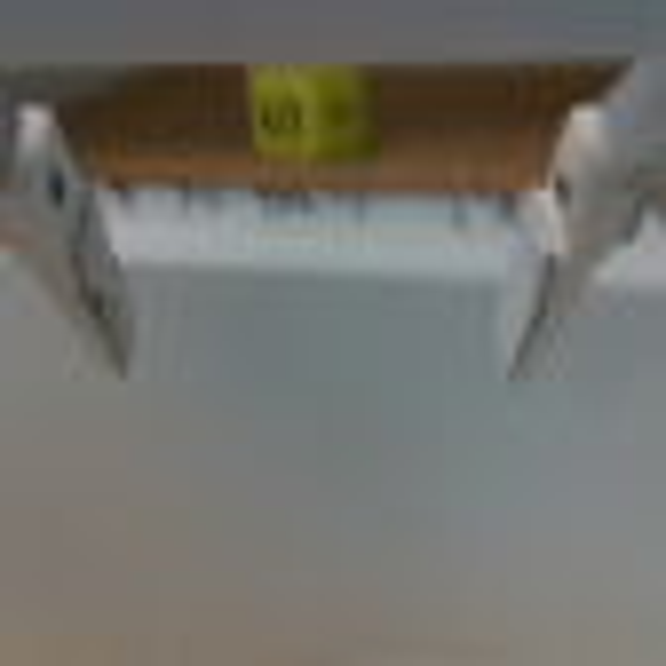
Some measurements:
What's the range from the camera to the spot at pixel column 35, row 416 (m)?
0.352
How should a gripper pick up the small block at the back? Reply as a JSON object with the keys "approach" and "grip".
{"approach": "move in slowly with the jaws open, keeping clear of the surfaces around it", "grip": "close gently on two opposite sides, then lift"}
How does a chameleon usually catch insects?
It shoots out its long, sticky tongue to grab them.
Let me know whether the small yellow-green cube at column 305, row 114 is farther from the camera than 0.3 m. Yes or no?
Yes.
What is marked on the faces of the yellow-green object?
Dark, blurry characters
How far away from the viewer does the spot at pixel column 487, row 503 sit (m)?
0.332
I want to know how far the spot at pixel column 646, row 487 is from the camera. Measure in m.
0.317
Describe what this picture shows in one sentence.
A blurry view between two pale gripper jaws shows a yellow-green block with dark markings on a brown surface, with a pale edge and a plain grey area in front of it.
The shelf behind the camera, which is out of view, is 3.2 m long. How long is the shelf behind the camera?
3.2 m
